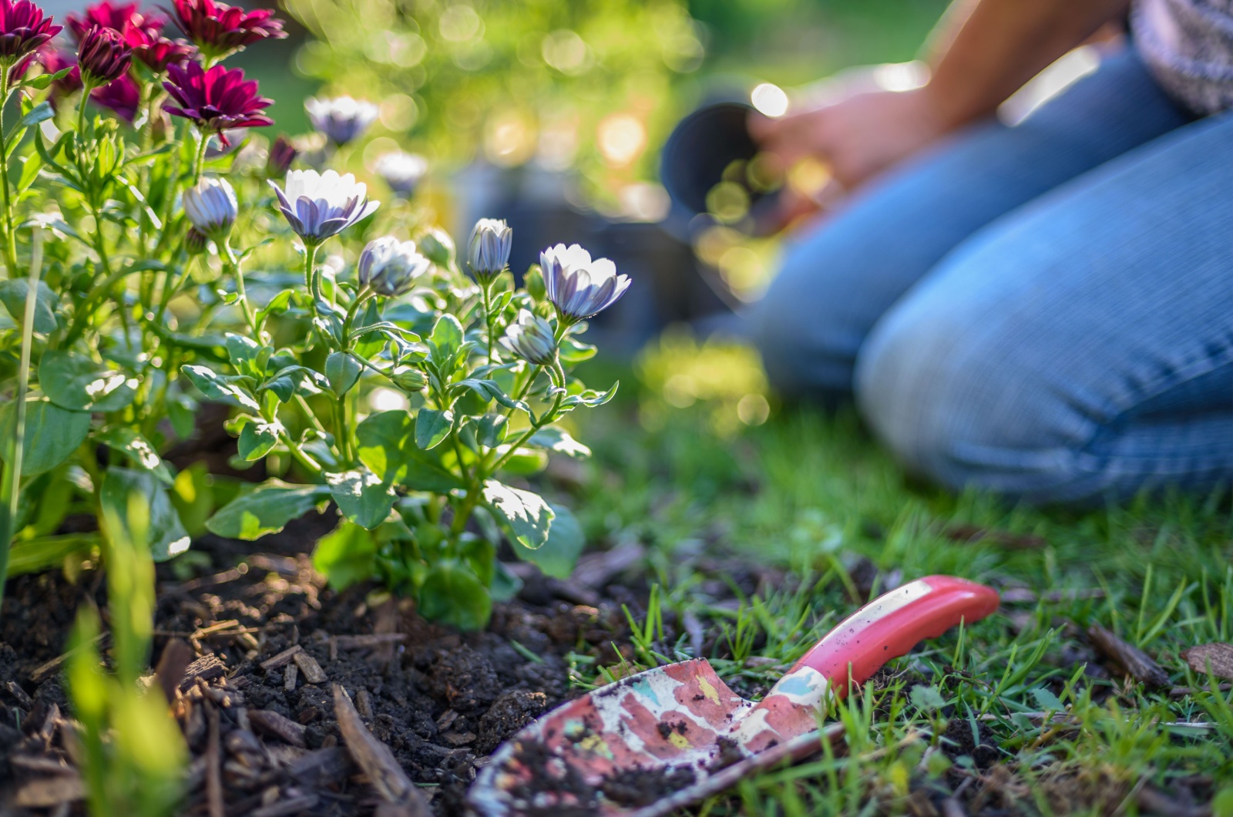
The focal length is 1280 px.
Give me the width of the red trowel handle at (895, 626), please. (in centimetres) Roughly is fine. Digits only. 3
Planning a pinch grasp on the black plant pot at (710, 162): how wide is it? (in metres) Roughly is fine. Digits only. 0.11
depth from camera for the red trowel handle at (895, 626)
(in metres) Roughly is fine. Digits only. 0.57
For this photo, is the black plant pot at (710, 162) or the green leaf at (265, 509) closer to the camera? green leaf
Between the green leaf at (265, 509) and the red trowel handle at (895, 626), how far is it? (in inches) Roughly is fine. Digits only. 11
